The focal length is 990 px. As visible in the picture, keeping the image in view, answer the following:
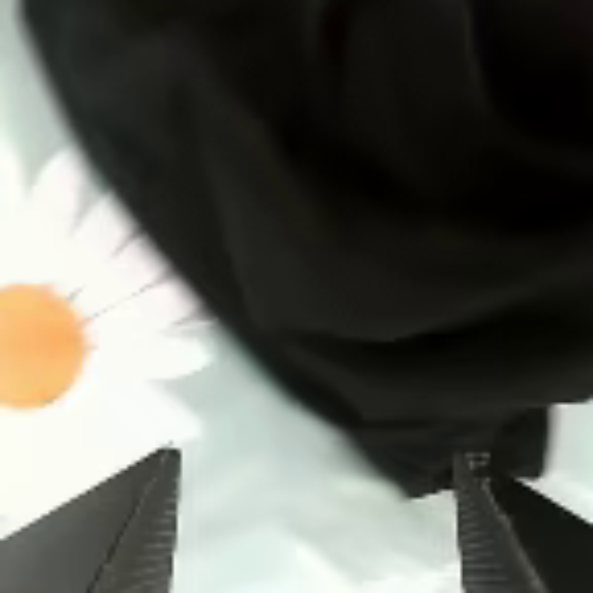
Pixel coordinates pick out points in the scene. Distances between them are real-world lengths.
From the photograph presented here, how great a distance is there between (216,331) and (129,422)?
0.132 feet

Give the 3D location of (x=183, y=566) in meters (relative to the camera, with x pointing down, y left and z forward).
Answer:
(0.088, 0.037, 0.322)

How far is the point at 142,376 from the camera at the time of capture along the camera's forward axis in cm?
31.1

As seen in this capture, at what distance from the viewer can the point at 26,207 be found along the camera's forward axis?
0.29 m

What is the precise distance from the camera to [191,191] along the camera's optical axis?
315 millimetres

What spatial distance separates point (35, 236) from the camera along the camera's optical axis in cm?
29.3

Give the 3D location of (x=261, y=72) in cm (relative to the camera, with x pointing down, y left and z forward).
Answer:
(-7.0, 1.1, 31.0)

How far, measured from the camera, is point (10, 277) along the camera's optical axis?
0.29m

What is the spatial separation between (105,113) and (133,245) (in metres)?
0.04

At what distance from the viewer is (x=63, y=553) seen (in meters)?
0.09

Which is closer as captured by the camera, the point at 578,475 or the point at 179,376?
the point at 179,376

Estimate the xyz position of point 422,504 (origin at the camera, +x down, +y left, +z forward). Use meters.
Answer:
(0.079, -0.047, 0.370)

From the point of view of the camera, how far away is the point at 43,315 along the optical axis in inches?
11.61

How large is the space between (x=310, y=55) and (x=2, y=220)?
0.11m

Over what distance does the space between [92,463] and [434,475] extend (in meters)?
0.13

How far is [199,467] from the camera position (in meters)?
0.32

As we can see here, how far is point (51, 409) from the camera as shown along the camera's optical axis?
29.8 cm

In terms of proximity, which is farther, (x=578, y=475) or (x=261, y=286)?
(x=578, y=475)

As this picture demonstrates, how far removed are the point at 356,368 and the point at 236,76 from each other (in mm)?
105

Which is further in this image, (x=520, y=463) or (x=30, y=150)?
(x=520, y=463)
